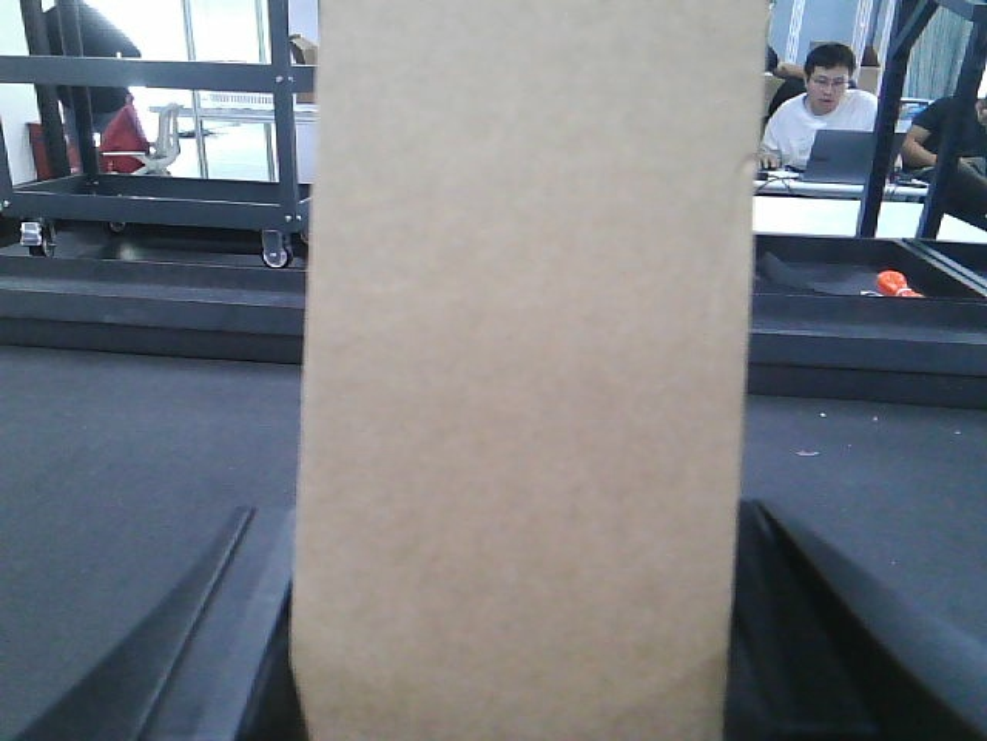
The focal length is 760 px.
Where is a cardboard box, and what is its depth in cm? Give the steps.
Pixel: (518, 386)
Edges: (304, 359), (745, 380)
Apparent size = √((745 − 304)² + (380 − 359)²) = 441 px
Actual size ≈ 4.9 cm
Distance = focal length × actual size ÷ apparent size = 760 × 4.9 ÷ 441 = 8.4 cm
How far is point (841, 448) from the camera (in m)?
0.792
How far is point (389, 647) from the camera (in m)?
0.084
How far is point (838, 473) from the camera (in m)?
0.748
